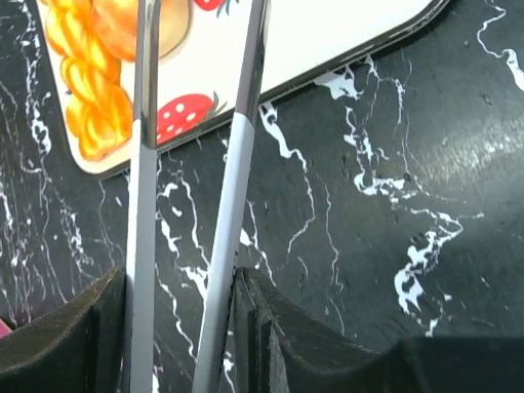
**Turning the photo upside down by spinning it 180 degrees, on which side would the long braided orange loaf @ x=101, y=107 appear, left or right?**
right

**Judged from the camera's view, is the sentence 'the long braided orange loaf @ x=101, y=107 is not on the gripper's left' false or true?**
false

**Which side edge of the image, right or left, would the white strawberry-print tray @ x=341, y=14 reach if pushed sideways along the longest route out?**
left

